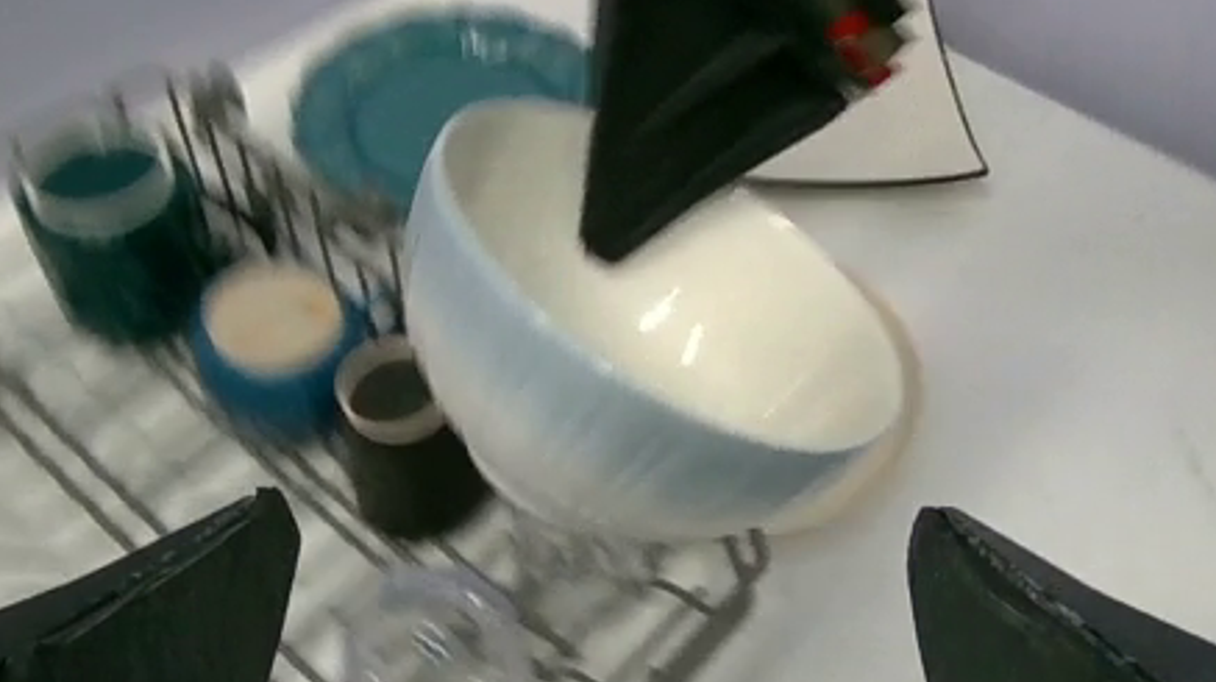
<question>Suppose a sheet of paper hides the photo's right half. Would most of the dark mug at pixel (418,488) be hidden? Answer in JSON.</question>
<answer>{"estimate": "no"}</answer>
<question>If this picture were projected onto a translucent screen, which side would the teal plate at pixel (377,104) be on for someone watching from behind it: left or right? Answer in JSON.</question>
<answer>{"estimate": "right"}</answer>
